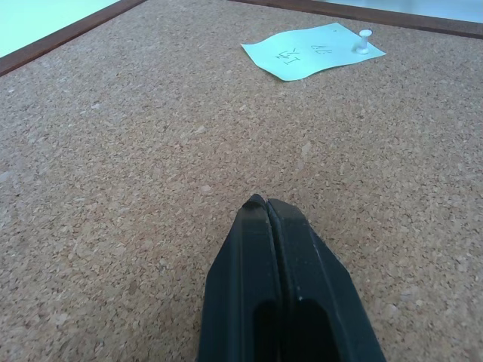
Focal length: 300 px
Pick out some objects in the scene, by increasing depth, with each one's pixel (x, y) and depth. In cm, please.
- light blue paper note: [293, 55], 17.8 cm
- white push pin: [362, 48], 18.0 cm

